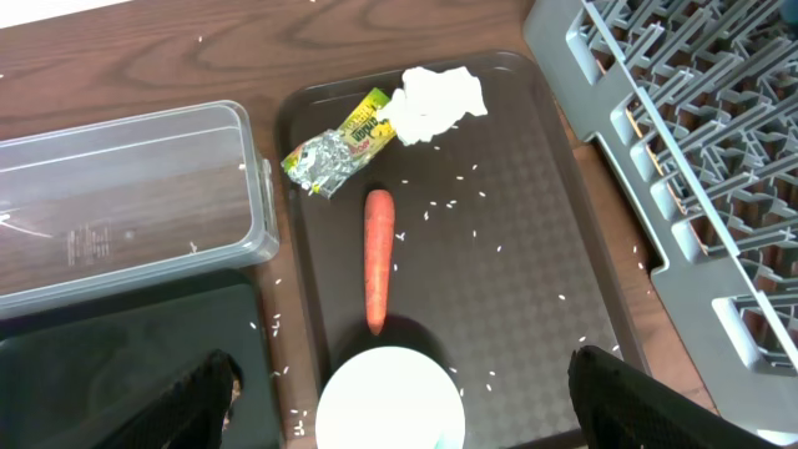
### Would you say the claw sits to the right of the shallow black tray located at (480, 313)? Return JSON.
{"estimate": false}

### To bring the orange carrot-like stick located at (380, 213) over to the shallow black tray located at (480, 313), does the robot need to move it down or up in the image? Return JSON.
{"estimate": "down"}

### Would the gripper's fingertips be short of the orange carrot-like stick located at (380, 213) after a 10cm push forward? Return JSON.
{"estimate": true}

